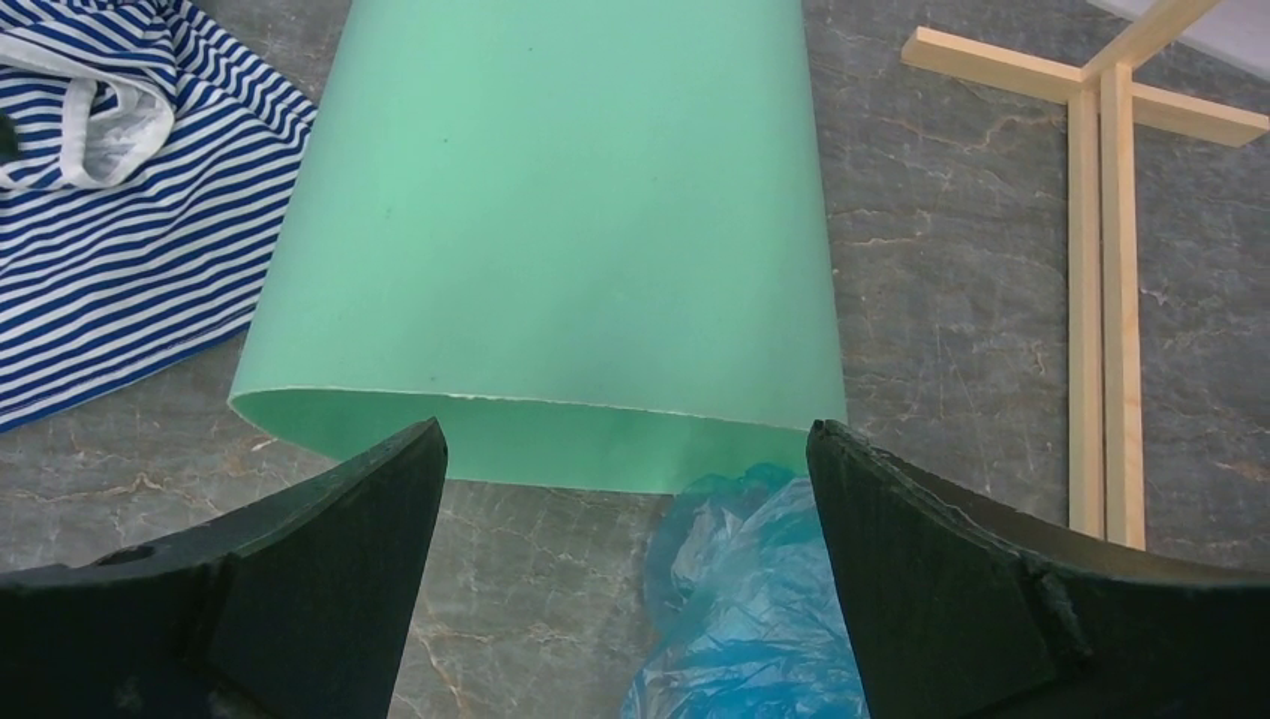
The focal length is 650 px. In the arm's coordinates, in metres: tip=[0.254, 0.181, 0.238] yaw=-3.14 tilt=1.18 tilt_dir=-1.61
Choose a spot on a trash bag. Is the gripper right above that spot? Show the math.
Trash bag: at (752, 658)
Going straight down, the gripper lands at: (586, 504)
Gap right in the image ≈ 0.062 m
Gap up in the image ≈ -0.066 m
Image right, in the arm's axes = (cos(yaw), sin(yaw)) = (cos(-3.14), sin(-3.14)) = (-1.000, -0.002)
Image up, in the arm's axes = (-sin(yaw), cos(yaw)) = (0.002, -1.000)
Move = gap right × image right + gap up × image up = 0.062 × (-1.000, -0.002) + (-0.066) × (0.002, -1.000) = (-0.062, 0.066) m
Goal = tip + move = (0.254, 0.181) + (-0.062, 0.066) = (0.192, 0.247) m
Distance to move = √((-0.062)² + 0.066²) = 0.091 m
Lined up (within 0.02 m)? 0.091 ≥ 0.02, so no
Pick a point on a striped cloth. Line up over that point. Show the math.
Striped cloth: at (160, 120)
Going straight down, the gripper lands at: (586, 504)
Gap right in the image ≈ -0.257 m
Gap up in the image ≈ 0.217 m
Image right, in the arm's axes = (cos(yaw), sin(yaw)) = (cos(-3.14), sin(-3.14)) = (-1.000, -0.002)
Image up, in the arm's axes = (-sin(yaw), cos(yaw)) = (0.002, -1.000)
Move = gap right × image right + gap up × image up = -0.257 × (-1.000, -0.002) + 0.217 × (0.002, -1.000) = (0.257, -0.216) m
Goal = tip + move = (0.254, 0.181) + (0.257, -0.216) = (0.511, -0.035) m
Distance to move = √(0.257² + (-0.216)²) = 0.336 m
Lined up before moving (within 0.02 m)? 0.336 ≥ 0.02, so no
